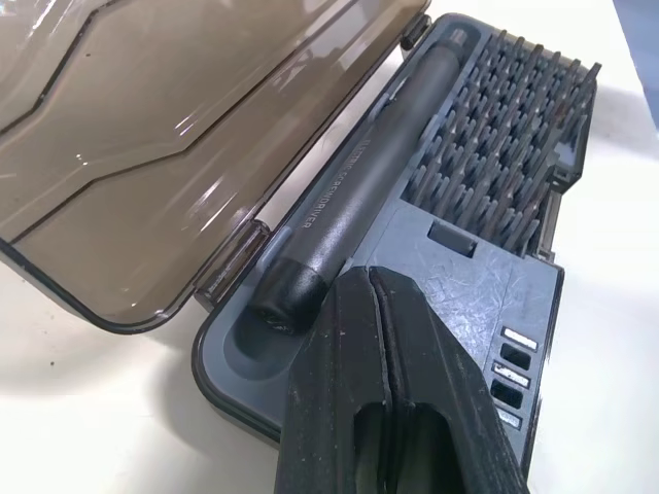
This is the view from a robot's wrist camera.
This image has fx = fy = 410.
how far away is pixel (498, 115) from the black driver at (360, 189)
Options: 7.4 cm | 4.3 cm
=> 7.4 cm
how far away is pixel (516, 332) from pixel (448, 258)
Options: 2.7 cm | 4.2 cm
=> 2.7 cm
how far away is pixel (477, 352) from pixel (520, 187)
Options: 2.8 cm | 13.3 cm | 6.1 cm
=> 6.1 cm
